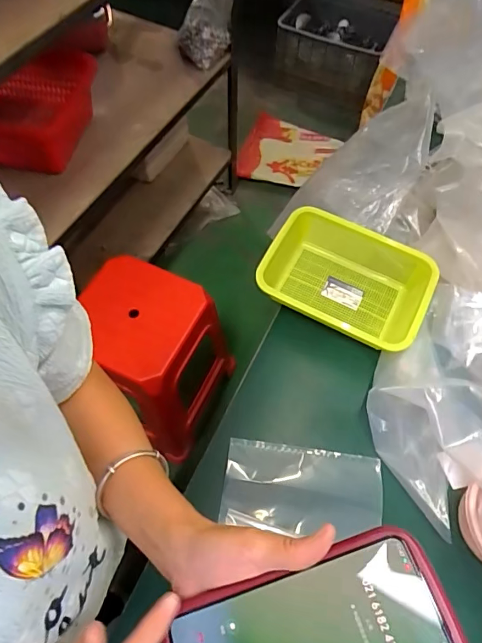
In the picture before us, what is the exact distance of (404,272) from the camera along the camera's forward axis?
752 mm

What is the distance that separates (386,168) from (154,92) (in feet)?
2.87

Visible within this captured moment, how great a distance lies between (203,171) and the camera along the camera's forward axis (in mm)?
1658

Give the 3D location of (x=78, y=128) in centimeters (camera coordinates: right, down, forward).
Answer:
(-46.5, -55.1, 123.4)

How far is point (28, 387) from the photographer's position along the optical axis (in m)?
0.26

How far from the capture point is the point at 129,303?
41.30 inches

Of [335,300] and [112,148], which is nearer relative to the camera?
[335,300]

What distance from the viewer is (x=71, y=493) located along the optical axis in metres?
0.27

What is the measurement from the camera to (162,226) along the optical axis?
59.95 inches

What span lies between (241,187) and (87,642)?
1.94m

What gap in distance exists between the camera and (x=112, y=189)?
1.66 m

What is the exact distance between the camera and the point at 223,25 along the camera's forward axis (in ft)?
4.43

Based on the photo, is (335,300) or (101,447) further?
(335,300)

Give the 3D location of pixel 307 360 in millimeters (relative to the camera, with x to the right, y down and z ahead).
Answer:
(114, 67, 748)

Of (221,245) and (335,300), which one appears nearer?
(335,300)

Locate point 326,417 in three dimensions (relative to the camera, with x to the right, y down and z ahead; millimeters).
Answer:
(143, 159, 718)

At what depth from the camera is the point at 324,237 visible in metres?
0.79

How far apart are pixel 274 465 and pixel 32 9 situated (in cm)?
93.9

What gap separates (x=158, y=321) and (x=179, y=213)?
644 millimetres

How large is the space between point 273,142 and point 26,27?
1.31 metres

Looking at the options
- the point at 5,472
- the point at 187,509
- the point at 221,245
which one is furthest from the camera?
the point at 221,245

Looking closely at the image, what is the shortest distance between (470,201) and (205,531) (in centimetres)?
69.4

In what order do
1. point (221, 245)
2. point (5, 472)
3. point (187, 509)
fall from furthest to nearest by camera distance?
point (221, 245) > point (187, 509) > point (5, 472)
